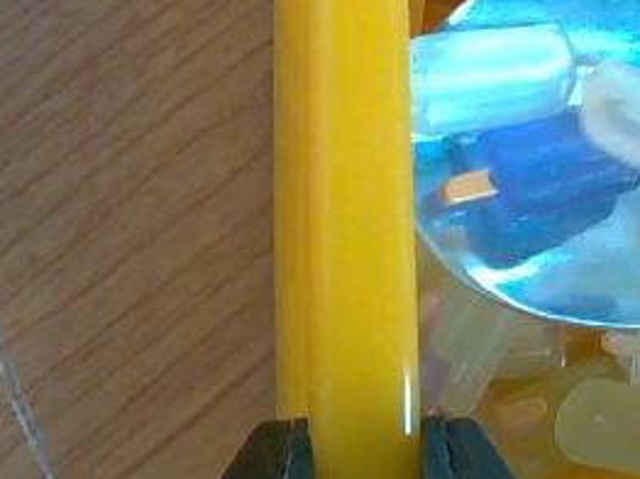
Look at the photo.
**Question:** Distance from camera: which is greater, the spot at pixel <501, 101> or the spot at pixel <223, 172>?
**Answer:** spot at pixel <223, 172>

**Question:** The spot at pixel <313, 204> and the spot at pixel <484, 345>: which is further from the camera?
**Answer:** spot at pixel <484, 345>

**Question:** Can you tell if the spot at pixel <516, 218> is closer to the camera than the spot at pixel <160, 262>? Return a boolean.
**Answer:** True

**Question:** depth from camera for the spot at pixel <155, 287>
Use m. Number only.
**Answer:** 0.160

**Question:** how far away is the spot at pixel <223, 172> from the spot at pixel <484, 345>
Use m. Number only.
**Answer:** 0.052

